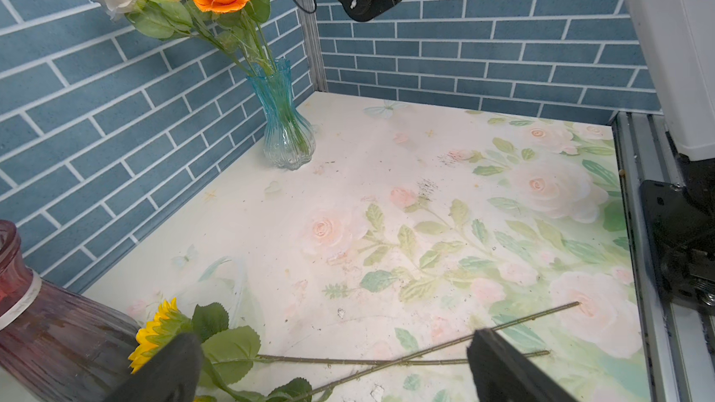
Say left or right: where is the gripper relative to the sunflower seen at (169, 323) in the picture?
right
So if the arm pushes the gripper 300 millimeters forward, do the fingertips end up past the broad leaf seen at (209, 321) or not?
Yes.
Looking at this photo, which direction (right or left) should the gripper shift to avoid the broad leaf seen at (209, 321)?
right
